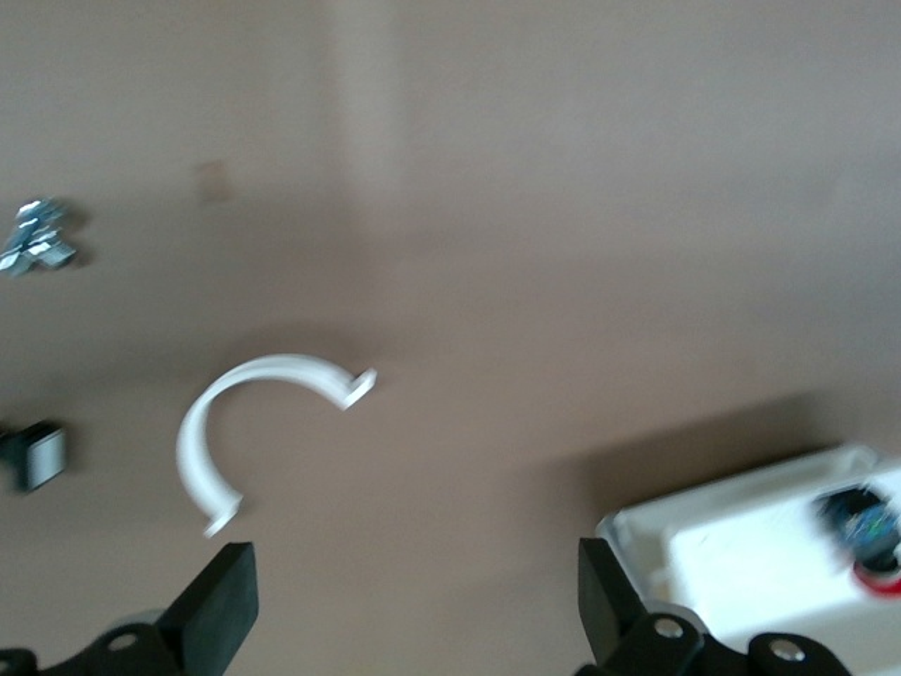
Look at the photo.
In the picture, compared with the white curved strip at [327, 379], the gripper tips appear lower.
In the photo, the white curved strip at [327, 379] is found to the left of the gripper.
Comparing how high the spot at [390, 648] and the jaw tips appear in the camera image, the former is lower.
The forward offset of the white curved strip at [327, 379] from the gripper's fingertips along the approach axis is 29.2 cm.
